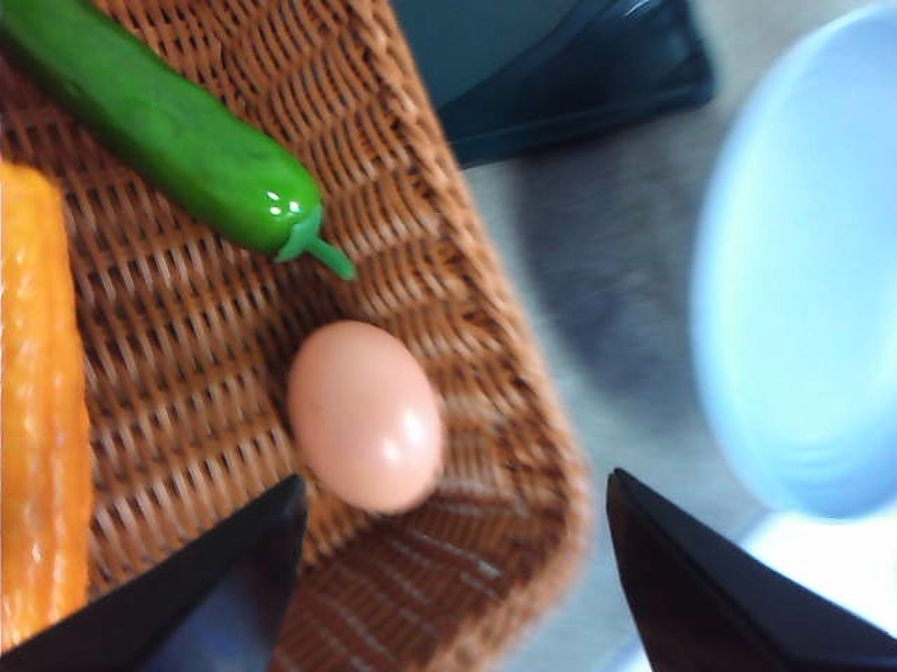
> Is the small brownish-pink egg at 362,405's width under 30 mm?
No.
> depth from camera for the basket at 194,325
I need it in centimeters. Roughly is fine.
Roughly 20 cm.
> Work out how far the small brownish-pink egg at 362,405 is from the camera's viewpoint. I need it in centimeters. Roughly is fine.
Roughly 19 cm.
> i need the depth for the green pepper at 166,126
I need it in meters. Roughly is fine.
Roughly 0.18 m.
